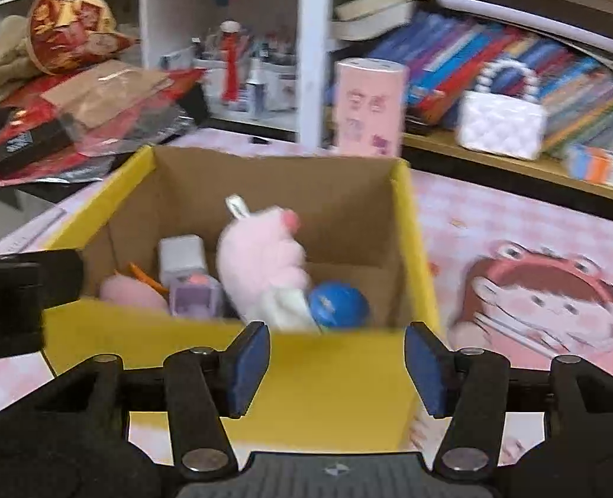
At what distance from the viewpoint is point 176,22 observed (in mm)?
884

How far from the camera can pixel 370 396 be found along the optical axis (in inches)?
9.23

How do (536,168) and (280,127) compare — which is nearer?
(536,168)

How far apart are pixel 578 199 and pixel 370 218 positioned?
1.337 feet

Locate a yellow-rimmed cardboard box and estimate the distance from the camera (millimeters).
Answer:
[326,384], 230 millimeters

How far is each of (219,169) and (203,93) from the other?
484mm

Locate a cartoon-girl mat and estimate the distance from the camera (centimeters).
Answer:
(545,301), 40.6 centimeters

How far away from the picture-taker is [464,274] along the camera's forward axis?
445 mm

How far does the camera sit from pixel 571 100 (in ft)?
1.884

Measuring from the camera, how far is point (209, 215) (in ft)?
1.378

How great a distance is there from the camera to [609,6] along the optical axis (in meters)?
0.481

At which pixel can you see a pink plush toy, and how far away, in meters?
(261, 257), 0.345 meters

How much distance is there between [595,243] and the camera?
1.638 feet

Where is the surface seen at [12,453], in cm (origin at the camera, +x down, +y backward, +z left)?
(3.2, -5.2, 4.6)

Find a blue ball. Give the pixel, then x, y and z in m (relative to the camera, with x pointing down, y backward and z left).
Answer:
(338, 304), at (0.037, -0.291, -0.021)

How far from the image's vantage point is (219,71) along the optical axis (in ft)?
2.784

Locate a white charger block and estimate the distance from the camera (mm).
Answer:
[181,257], 405 mm

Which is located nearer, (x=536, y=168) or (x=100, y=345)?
(x=100, y=345)

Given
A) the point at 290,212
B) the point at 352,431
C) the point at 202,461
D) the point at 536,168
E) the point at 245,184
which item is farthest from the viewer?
the point at 536,168

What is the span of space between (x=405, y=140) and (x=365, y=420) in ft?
1.693

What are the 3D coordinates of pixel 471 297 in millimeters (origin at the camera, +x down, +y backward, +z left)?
(50, -415, -163)

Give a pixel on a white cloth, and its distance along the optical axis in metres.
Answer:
(288, 307), 0.325 metres

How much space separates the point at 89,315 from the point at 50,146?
53.0 centimetres
